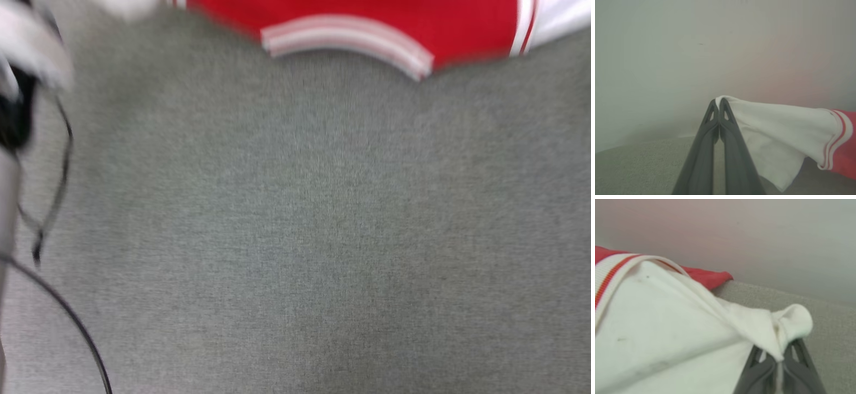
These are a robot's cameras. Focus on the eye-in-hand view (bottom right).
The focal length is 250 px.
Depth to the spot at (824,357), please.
218 millimeters
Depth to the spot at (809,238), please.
366 millimeters
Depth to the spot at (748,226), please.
385 millimeters
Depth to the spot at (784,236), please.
379 millimeters
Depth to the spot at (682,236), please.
447 millimeters
